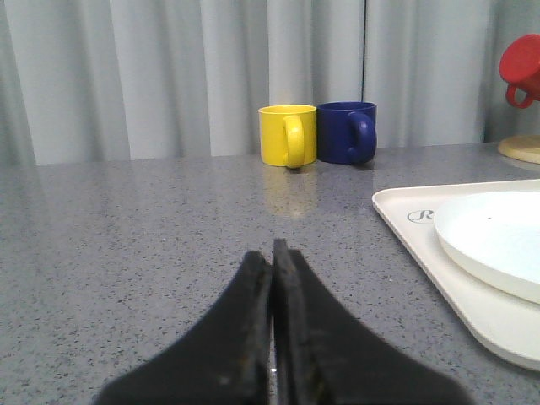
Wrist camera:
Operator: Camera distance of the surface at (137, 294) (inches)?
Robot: 12.1 inches
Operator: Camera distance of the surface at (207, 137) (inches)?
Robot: 28.0 inches
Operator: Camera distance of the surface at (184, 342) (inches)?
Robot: 2.8 inches
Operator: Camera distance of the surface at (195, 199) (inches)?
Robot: 19.6 inches
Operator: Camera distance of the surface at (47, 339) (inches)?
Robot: 10.4 inches
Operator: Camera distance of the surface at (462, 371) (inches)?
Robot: 8.7 inches
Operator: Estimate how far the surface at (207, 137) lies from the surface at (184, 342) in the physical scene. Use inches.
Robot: 25.8 inches
